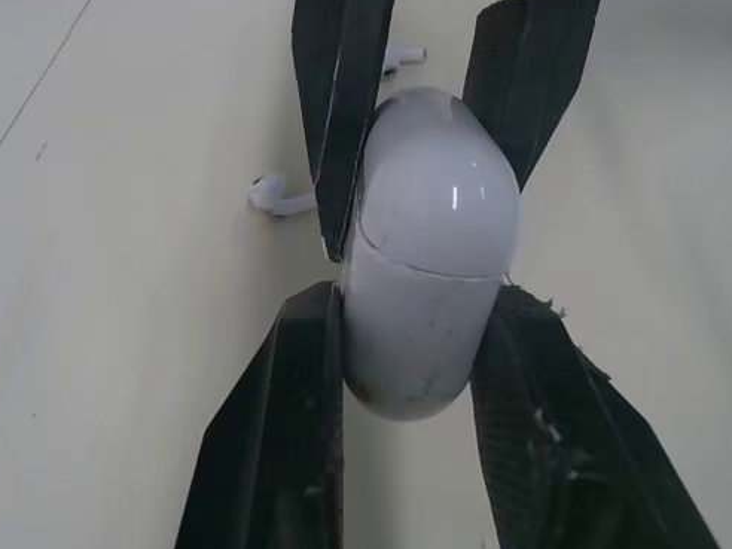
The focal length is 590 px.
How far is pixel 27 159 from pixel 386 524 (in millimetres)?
232

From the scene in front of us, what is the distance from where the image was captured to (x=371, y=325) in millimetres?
76

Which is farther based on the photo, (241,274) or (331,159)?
(241,274)

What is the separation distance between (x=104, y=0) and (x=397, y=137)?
34.9cm

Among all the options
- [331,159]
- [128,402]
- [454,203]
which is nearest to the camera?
[454,203]

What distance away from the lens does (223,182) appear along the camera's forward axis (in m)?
0.255

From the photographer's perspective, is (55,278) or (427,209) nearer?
(427,209)

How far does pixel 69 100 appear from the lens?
11.57 inches

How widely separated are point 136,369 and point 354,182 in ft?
0.485

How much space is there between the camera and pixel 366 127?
93mm

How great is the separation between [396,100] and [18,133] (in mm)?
264

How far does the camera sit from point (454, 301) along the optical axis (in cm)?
7.2

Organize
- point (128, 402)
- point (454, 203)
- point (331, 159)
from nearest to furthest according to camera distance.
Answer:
point (454, 203) < point (331, 159) < point (128, 402)

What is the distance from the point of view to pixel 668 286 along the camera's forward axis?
0.701ft

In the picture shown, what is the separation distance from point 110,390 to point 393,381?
0.156 metres

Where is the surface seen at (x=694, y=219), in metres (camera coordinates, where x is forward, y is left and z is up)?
(0.230, -0.129, 0.022)

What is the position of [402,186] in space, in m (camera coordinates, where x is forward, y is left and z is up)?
(0.070, -0.004, 0.011)

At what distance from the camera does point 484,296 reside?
73mm

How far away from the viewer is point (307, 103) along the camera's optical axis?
0.092m

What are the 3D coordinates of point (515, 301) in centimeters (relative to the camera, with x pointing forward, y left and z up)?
(7.7, -1.9, -0.3)

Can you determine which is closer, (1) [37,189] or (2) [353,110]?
(2) [353,110]

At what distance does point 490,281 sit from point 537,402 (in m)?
0.016

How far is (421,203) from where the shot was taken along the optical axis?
0.070 metres
